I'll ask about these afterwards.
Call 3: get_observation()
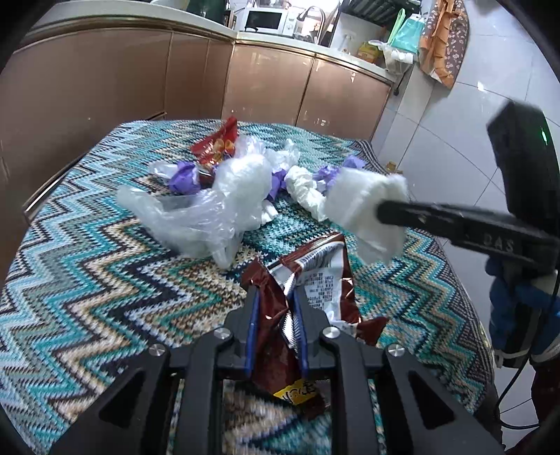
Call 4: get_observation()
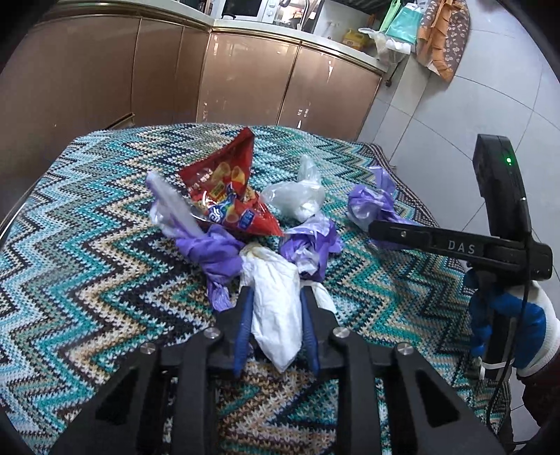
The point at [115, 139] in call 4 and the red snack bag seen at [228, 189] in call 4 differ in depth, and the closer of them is the red snack bag seen at [228, 189] in call 4.
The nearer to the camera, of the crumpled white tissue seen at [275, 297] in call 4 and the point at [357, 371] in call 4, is the point at [357, 371] in call 4.
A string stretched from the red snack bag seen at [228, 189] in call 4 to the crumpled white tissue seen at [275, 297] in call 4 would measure 0.078 metres.
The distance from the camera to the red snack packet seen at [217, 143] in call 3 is 0.220 metres.
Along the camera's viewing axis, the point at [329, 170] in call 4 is 0.302 metres out.
